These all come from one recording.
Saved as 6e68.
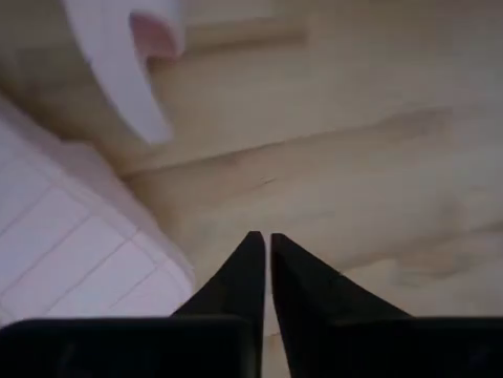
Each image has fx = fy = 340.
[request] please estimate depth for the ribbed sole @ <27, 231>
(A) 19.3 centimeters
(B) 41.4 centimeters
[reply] A
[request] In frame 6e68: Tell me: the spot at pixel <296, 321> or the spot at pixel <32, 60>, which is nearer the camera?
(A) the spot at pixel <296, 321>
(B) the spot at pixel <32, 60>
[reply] A
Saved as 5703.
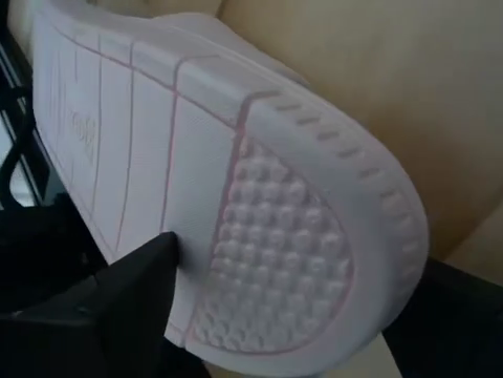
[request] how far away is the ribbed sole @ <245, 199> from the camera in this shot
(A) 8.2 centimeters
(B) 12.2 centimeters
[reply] A
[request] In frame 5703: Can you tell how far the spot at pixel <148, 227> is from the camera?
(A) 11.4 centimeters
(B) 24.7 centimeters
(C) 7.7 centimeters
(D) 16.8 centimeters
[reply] A
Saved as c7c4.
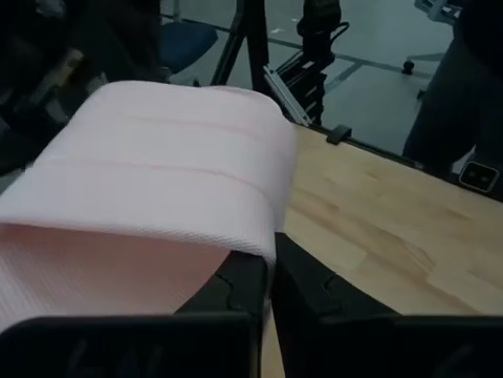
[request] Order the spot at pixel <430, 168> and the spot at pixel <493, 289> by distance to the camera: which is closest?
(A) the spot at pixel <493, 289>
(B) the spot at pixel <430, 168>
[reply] A
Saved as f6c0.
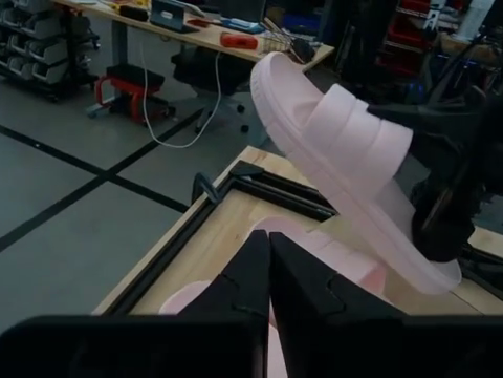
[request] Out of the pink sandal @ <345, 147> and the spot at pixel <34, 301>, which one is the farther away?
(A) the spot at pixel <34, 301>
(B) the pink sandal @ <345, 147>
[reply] A
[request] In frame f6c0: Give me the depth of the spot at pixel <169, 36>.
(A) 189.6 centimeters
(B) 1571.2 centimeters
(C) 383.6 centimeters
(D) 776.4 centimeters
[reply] A
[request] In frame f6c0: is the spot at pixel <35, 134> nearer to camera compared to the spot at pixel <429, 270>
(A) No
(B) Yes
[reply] A
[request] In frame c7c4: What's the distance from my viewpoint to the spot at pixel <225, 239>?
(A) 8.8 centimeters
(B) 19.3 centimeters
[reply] A
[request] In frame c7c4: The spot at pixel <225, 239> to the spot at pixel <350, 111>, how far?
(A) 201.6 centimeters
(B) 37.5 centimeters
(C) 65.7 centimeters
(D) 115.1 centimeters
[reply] A
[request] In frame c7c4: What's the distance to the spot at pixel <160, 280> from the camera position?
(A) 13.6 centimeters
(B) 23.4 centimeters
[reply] A
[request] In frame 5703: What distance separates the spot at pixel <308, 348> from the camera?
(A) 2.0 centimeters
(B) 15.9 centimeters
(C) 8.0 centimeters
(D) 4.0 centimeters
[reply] C
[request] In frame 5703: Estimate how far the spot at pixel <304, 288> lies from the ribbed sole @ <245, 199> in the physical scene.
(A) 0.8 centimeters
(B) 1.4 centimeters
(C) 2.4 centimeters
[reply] C
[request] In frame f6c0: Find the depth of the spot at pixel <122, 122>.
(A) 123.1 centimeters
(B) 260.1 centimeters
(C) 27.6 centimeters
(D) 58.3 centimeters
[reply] B
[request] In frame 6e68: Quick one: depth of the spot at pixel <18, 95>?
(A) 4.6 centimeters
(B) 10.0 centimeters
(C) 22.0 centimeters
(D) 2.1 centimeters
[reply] C
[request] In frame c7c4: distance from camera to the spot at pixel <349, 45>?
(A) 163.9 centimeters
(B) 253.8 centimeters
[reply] B
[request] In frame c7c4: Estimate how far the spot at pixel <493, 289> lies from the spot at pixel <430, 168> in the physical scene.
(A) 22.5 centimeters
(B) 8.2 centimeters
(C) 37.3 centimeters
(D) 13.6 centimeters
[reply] A
